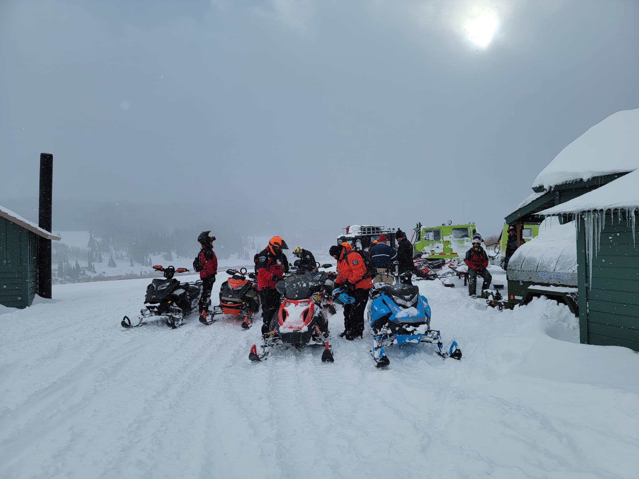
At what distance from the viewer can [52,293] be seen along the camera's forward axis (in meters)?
12.8

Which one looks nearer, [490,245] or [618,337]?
[618,337]

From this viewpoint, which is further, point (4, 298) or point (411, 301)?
point (4, 298)

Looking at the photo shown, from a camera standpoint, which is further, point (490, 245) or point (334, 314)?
point (490, 245)

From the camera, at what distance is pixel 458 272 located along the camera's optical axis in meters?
10.8

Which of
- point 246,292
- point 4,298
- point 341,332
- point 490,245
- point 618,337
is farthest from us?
point 490,245

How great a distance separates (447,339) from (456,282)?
649 centimetres

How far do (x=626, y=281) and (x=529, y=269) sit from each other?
247cm

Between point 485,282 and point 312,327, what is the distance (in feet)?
21.5

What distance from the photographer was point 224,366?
4.23 meters

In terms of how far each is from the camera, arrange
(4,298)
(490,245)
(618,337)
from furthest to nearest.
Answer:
(490,245), (4,298), (618,337)

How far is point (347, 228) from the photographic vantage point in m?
14.1

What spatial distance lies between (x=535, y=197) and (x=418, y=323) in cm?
511

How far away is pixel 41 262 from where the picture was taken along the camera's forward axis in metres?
10.3

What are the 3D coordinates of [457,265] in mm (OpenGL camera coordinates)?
(6053, -1127, -13414)

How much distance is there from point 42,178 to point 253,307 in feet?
33.3

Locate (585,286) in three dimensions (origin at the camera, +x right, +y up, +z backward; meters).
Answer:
(4.00, -0.70, -4.61)

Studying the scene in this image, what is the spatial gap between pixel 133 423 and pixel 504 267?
12581 millimetres

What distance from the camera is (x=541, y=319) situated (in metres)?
5.32

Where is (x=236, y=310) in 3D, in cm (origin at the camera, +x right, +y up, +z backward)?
(-188, -160, -691)

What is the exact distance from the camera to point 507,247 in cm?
1198

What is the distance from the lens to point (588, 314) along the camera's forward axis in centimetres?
454

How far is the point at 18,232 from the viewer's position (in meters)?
9.07
